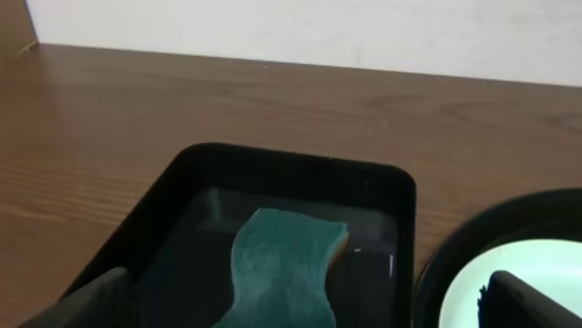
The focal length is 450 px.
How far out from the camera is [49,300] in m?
0.304

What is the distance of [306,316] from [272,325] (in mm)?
19

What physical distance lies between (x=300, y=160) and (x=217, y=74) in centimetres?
28.6

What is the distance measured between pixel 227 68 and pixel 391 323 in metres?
0.430

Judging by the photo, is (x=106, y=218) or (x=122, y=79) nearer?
(x=106, y=218)

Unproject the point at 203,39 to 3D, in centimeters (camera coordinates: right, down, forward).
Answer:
(-12.4, -17.7, 63.7)

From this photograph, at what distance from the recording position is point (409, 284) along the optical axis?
10.94 inches

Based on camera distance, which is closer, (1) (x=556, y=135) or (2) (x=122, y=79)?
(1) (x=556, y=135)

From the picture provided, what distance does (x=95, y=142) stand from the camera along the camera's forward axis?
0.464 meters

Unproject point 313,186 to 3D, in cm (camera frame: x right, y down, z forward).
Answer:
(1.9, 1.8, 37.2)

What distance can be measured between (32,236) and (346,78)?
392mm

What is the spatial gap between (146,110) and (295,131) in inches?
6.96

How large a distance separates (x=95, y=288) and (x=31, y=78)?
0.610 metres

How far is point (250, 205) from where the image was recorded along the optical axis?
37.7 cm

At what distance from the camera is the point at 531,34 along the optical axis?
1.755ft

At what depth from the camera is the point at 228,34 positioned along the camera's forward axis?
0.623 meters

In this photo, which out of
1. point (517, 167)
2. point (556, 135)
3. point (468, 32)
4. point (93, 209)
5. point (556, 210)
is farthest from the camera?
point (468, 32)

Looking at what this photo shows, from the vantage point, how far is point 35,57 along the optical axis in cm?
65.6

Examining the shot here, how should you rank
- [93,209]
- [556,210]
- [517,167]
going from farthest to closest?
[517,167] > [93,209] > [556,210]

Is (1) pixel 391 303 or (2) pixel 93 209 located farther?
(2) pixel 93 209

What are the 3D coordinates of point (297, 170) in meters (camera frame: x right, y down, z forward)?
(0.006, 0.005, 0.368)

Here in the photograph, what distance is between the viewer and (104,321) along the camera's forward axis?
0.086 meters

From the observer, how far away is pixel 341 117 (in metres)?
0.500
